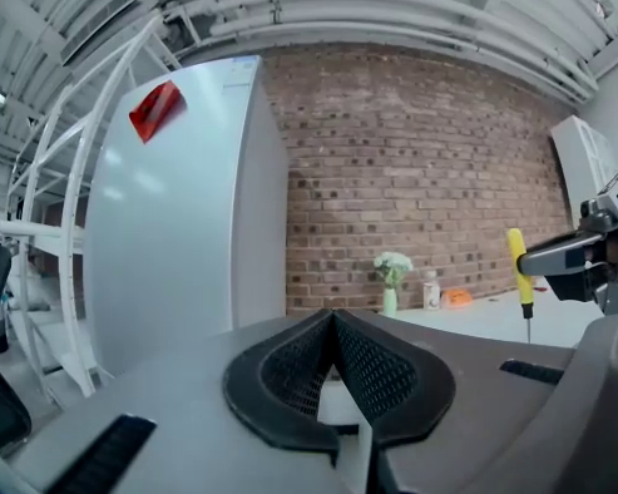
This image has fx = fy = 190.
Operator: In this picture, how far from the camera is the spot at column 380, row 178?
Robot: About 88 centimetres.
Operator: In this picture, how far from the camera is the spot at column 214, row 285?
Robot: About 33 centimetres.
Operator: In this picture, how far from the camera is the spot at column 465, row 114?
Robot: About 80 centimetres.
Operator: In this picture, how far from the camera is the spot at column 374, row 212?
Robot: About 89 centimetres.
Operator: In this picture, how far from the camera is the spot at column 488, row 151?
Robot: About 79 centimetres.
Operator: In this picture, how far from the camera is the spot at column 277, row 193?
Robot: About 68 centimetres.
